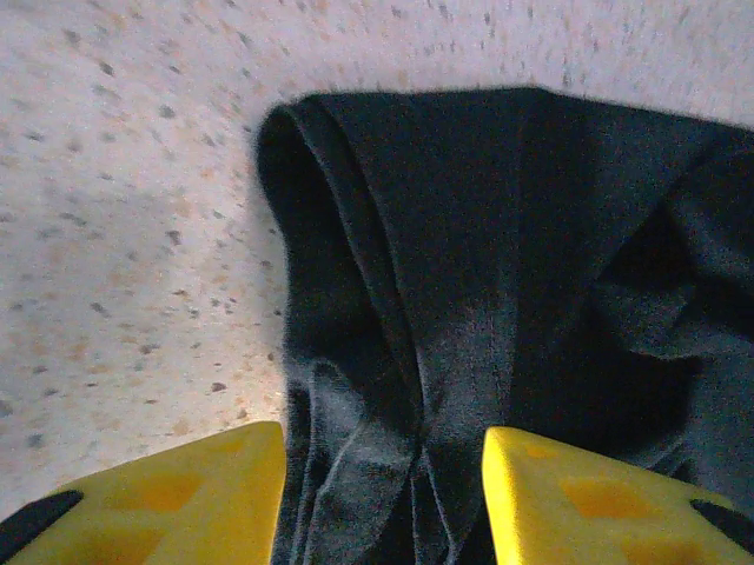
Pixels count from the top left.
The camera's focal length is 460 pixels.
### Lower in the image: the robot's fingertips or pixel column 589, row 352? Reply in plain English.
In the image, the robot's fingertips appear lower than pixel column 589, row 352.

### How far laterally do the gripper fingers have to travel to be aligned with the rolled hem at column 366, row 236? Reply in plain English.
Measured sideways from the fingers, the position of the rolled hem at column 366, row 236 is 0.4 cm to the left.

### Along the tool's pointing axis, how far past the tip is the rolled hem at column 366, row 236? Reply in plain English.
The gripper's remaining advance to be level with the rolled hem at column 366, row 236 is 2.7 cm.

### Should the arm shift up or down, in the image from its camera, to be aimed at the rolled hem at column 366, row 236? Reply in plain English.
The gripper, to aim squarely at the rolled hem at column 366, row 236, must move in the image up.

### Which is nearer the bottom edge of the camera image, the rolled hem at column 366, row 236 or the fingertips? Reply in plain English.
The fingertips are closer to the bottom edge than the rolled hem at column 366, row 236.

